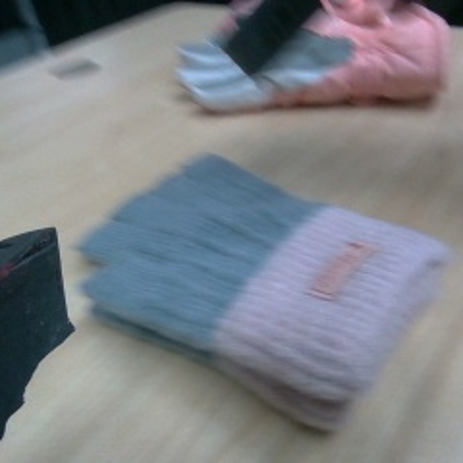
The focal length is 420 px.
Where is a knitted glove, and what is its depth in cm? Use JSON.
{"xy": [350, 62], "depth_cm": 29.3}
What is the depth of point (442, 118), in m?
0.284
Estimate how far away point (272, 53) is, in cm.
16.6
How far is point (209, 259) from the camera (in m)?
0.192
